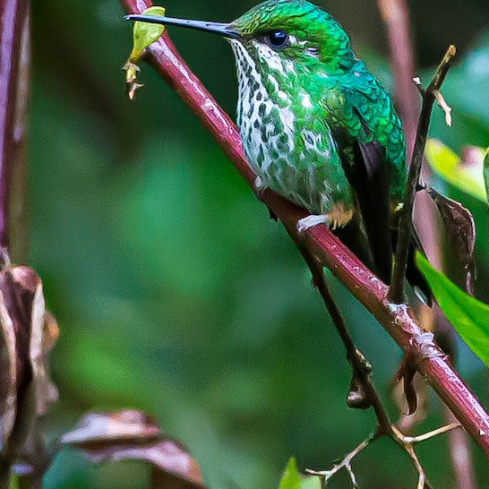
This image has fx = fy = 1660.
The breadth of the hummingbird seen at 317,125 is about thirty-three millimetres.
